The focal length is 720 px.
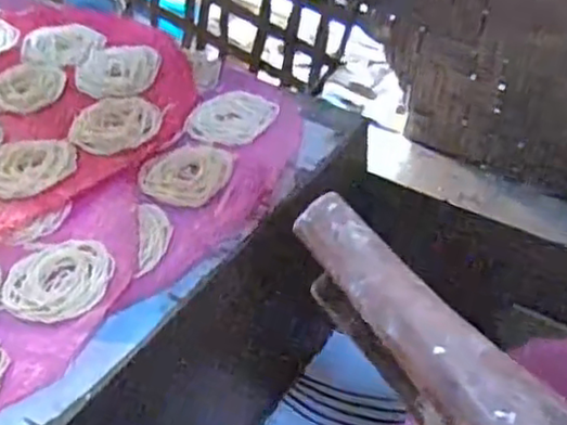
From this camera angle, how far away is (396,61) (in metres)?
0.84

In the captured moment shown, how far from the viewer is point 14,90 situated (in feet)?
2.27

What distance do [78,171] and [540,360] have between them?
39.1cm

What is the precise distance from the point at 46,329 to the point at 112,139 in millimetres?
198

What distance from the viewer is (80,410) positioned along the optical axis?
0.46m

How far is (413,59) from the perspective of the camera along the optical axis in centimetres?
82.1

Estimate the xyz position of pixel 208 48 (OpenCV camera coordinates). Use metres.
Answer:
(-0.086, -0.187, 0.890)

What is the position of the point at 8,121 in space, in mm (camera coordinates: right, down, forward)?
(-238, -75, 658)

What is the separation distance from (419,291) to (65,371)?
0.29 meters

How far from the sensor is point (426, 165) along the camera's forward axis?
2.776ft

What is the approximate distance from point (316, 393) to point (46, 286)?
313 mm

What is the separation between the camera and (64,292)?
1.693 ft

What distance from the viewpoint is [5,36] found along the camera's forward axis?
0.77m

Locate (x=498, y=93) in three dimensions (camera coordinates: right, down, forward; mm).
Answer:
(226, -121, 774)

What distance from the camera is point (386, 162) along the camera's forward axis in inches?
32.97

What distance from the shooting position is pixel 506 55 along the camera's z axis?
738mm
